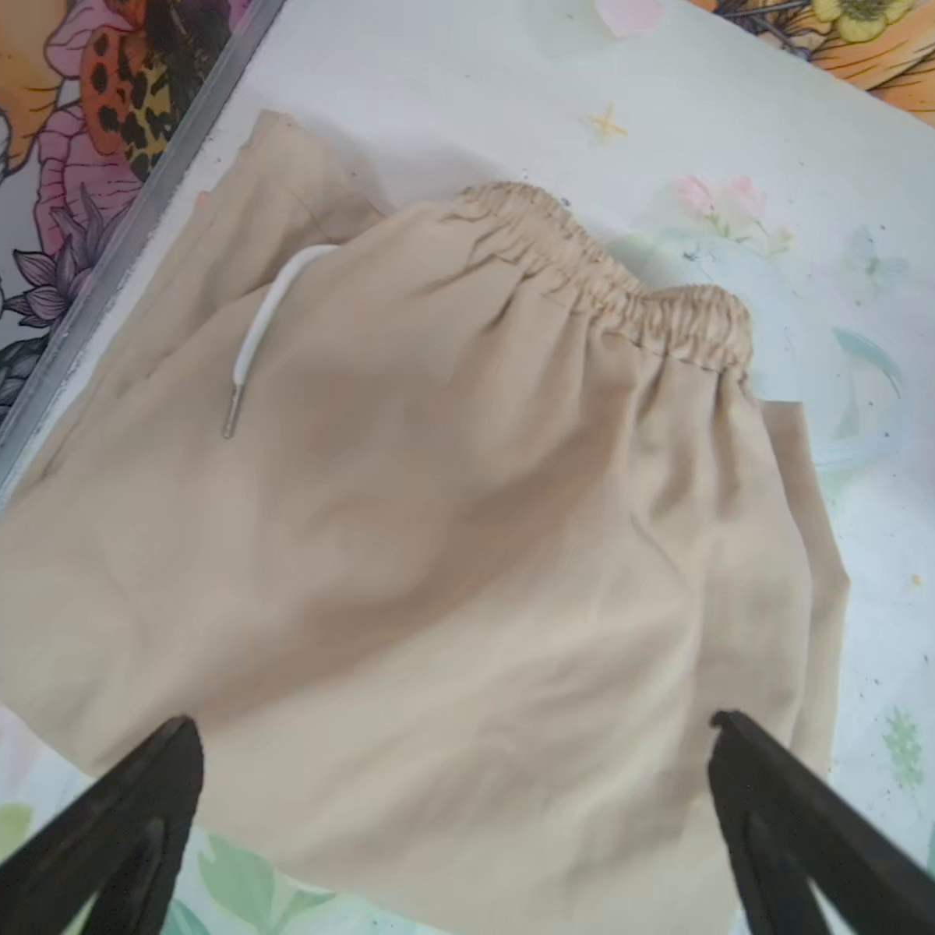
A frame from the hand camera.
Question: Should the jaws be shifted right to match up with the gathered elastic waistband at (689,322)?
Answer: Yes.

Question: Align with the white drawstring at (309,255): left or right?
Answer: Left.

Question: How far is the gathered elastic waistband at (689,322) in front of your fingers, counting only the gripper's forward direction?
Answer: 16.1cm.

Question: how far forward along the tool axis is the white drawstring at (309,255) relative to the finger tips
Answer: 15.6cm.

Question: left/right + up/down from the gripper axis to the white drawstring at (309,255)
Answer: Left by 5.7cm / up by 5.9cm.

